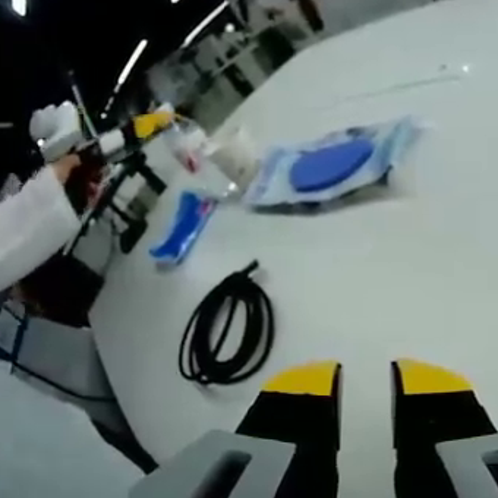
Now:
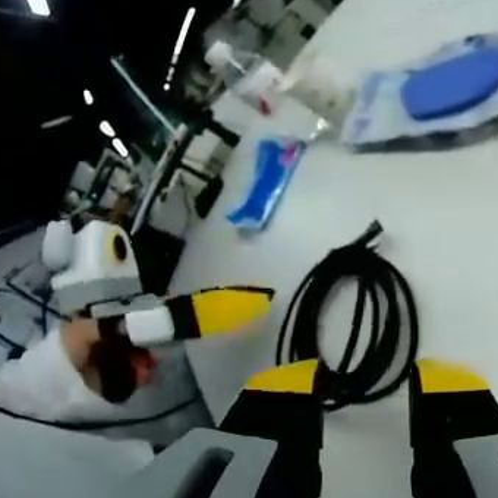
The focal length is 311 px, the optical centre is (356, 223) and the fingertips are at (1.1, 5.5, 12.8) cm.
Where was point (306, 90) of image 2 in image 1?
[225, 157]
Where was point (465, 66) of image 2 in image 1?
[338, 152]
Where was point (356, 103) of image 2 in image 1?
[259, 172]
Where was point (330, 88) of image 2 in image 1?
[243, 158]
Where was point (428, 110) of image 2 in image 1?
[305, 184]
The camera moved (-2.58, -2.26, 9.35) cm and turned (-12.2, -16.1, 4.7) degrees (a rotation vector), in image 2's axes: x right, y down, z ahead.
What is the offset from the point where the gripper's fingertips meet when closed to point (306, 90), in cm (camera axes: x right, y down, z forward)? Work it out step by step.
In image 1: (225, 157)
Lens distortion: too large to triangulate
Depth by eye ≈ 29.1 cm
Right of the camera ≈ -5.0 cm
Down from the camera ≈ -13.5 cm
From the fingertips = (right, down, depth) − fingertips = (-5.0, -13.5, 29.1) − (1.1, 5.5, 12.8) = (-6.1, -19.0, 16.3) cm
Would closing now pinch that exact spot? no
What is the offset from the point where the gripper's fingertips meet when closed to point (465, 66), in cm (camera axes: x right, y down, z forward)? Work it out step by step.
In image 1: (338, 152)
Lens distortion: too large to triangulate
Depth by eye ≈ 22.1 cm
Right of the camera ≈ 8.9 cm
Down from the camera ≈ -12.9 cm
From the fingertips = (right, down, depth) − fingertips = (8.9, -12.9, 22.1) − (1.1, 5.5, 12.8) = (7.8, -18.4, 9.3) cm
Would closing now pinch that exact spot? no
